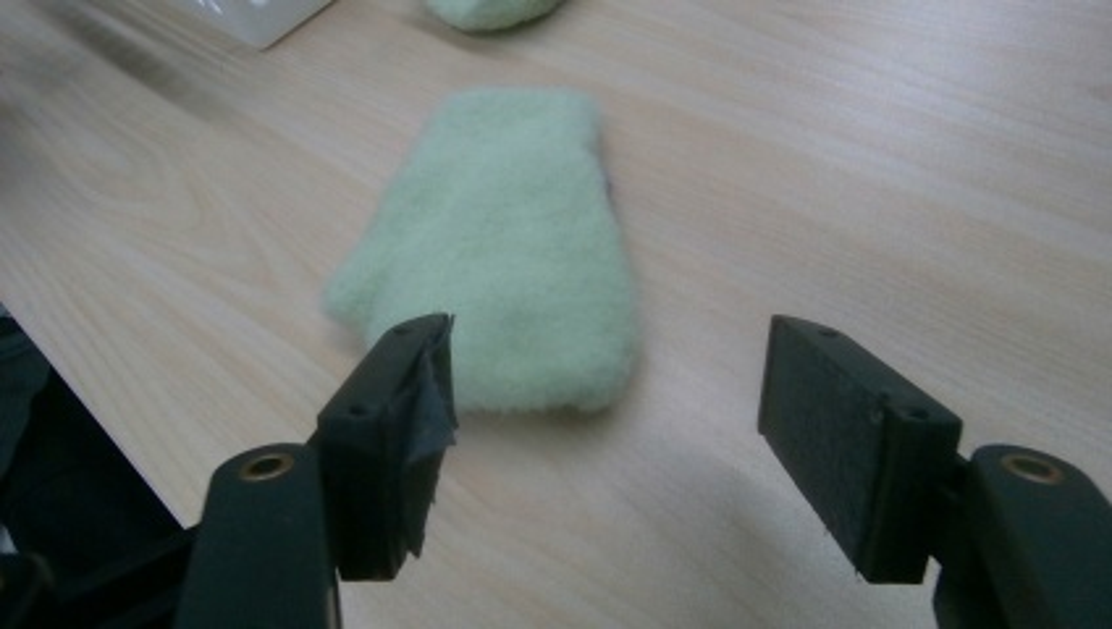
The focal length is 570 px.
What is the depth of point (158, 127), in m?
0.242
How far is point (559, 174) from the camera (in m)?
0.170
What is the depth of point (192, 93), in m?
0.251
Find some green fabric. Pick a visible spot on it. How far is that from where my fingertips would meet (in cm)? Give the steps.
Where the fingertips would meet: pixel (600, 347), depth ≈ 11.2 cm
Green fabric: pixel (489, 247), depth ≈ 16.0 cm
Ahead = object depth - fingertip depth = 16.0 - 11.2 = 4.8 cm
Right of the fingertips ≈ -2.7 cm
Down from the fingertips ≈ -2.5 cm
Total distance = √(ahead² + right² + down²) = √(4.8² + (-2.7)² + (-2.5)²) = 6.0 cm
